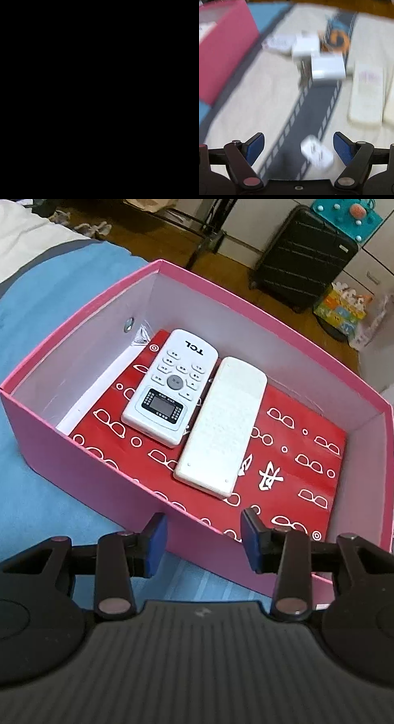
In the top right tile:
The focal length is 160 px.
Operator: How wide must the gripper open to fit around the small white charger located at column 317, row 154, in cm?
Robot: 3.1 cm
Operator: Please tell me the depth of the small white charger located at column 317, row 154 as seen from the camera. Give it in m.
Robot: 0.213 m
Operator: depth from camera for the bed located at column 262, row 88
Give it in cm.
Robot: 28.1 cm
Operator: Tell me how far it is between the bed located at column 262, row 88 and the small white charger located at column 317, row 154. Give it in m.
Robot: 0.149 m
